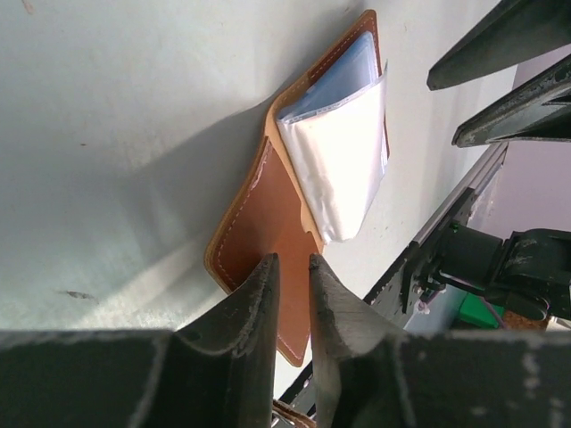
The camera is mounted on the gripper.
Estimate depth: the spot at (89, 127). Round it.
About 11 centimetres

How far is the spot at (413, 160) from me, looking through this camera? Round it.
About 32 centimetres

In this photo, does the spot at (249, 95) lie less than 35 centimetres from the point the shot was taken from? (yes/no)
Yes

